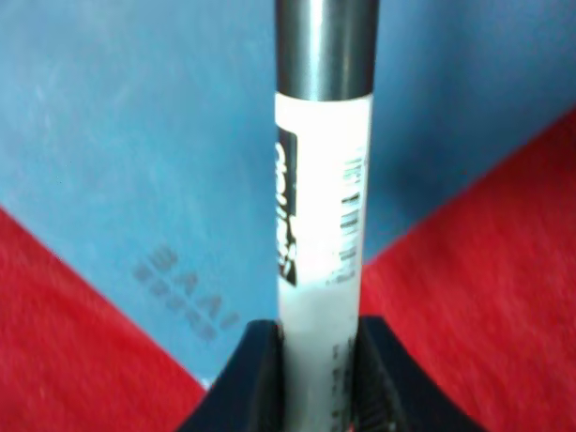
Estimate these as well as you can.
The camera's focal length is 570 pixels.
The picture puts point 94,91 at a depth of twenty centimetres.
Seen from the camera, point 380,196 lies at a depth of nineteen centimetres.
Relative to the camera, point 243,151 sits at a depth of twenty centimetres.
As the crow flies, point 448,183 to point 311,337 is ten centimetres.
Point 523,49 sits eighteen centimetres from the camera.
